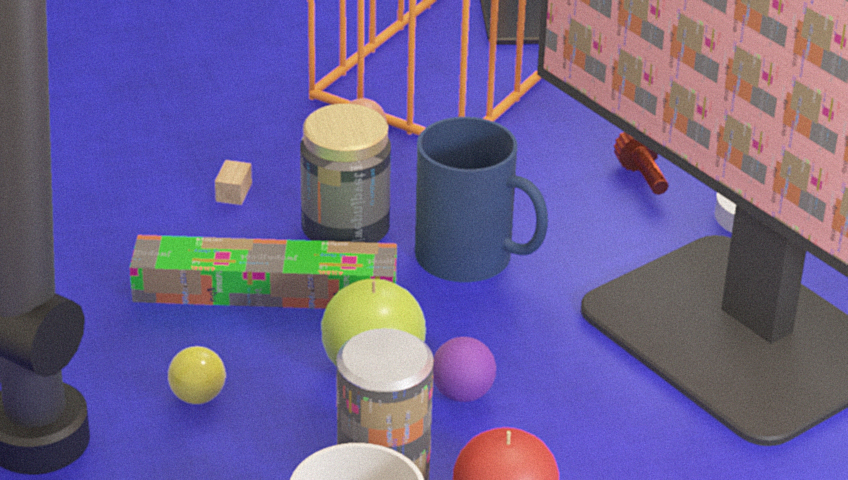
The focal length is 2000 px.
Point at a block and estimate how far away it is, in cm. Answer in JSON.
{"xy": [233, 182], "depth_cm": 170.8}
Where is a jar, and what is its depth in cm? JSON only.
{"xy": [345, 175], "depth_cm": 161.5}
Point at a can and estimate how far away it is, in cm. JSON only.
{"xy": [386, 394], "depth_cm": 134.3}
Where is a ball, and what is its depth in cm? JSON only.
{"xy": [196, 375], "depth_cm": 147.9}
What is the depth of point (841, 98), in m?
1.39
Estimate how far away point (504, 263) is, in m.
1.65
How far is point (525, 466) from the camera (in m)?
1.36
